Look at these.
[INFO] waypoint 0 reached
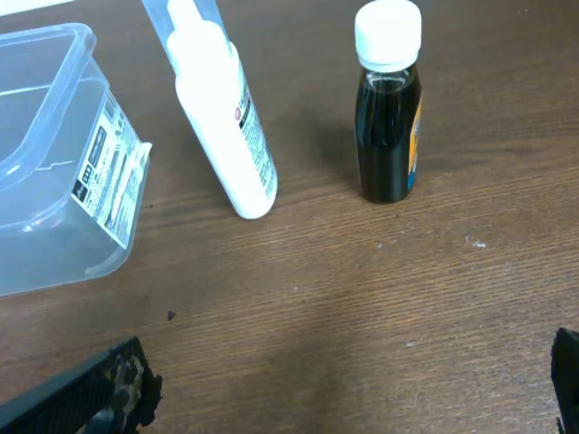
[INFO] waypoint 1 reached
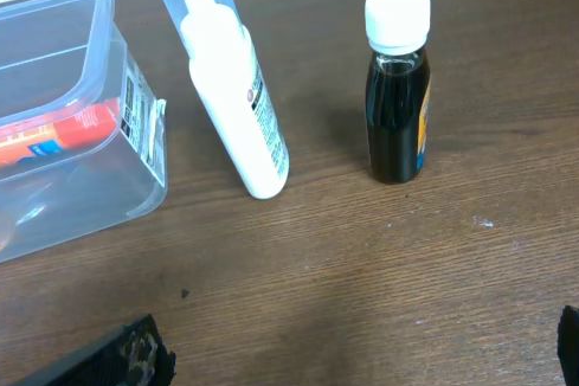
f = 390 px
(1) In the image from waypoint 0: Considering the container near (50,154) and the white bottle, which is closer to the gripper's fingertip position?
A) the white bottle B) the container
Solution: A)
